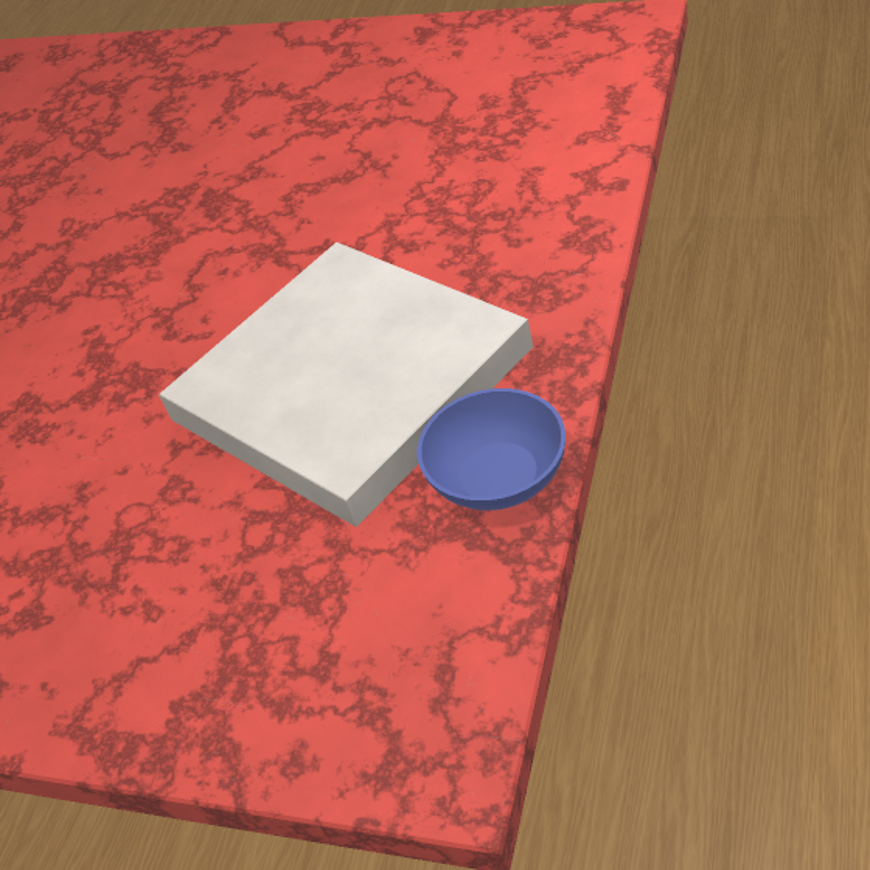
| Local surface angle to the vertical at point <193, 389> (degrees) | 90° |
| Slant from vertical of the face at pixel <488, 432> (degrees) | 50° |
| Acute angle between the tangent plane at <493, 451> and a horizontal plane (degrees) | 2° |
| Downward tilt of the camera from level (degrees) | 46° |
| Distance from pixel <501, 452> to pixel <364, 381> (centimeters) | 11.7 centimetres |
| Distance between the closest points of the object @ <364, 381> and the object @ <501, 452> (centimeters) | 0.7 centimetres |
